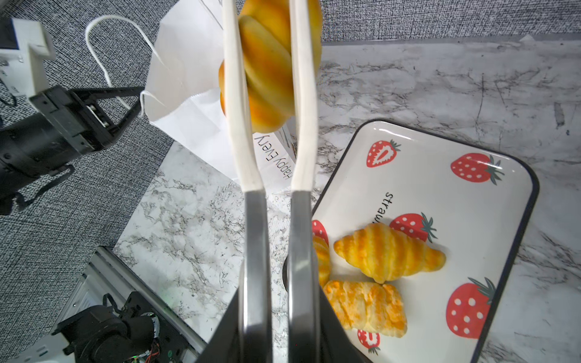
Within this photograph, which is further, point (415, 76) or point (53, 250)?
point (53, 250)

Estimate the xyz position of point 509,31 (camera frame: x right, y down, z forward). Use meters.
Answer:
(0.455, -0.267, 0.405)

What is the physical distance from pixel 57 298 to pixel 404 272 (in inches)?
32.59

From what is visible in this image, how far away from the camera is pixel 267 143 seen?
11.84 inches

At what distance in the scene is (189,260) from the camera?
0.46 metres

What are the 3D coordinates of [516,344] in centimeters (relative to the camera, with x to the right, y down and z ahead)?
(29.0, 19.6, 25.1)

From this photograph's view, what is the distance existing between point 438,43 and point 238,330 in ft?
1.98

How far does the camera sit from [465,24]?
1.401 feet

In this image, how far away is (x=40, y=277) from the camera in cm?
50.1

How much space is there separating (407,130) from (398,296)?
269 millimetres

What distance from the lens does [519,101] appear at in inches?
13.59

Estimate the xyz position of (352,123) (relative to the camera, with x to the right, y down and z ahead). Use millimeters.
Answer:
(154, -104, 443)

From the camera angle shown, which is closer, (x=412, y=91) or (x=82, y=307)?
(x=412, y=91)

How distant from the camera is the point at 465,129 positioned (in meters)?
0.36

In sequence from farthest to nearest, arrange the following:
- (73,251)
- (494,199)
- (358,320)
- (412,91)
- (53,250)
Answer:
1. (73,251)
2. (53,250)
3. (412,91)
4. (494,199)
5. (358,320)

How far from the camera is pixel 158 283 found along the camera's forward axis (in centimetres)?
47.2

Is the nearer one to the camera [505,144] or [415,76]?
[505,144]

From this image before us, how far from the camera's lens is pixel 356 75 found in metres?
0.49

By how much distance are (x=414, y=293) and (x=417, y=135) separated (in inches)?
9.90

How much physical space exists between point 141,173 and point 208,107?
0.56 metres

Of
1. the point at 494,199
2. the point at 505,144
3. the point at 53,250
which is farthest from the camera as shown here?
the point at 53,250

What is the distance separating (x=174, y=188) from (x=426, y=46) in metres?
0.70

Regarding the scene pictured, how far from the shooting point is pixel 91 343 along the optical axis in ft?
1.03
